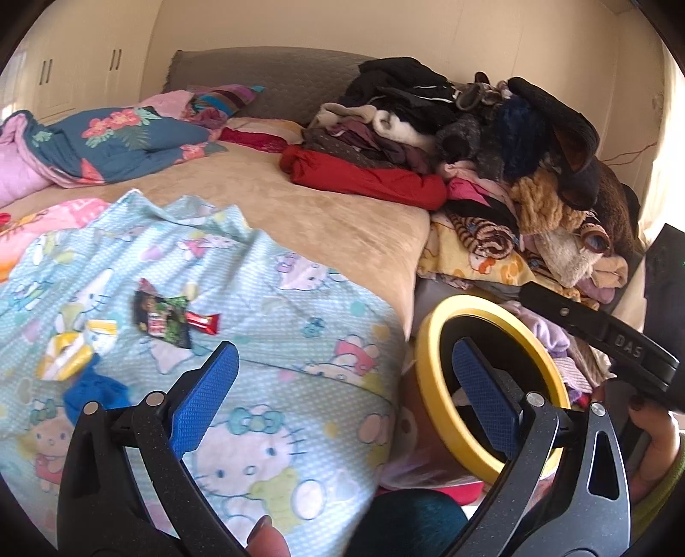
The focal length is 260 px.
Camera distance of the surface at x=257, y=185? ~25.9 inches
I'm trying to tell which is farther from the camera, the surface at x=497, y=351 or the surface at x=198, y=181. the surface at x=198, y=181
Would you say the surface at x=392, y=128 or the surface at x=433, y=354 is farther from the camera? the surface at x=392, y=128
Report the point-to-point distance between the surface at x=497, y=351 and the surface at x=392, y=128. ~29.7 inches
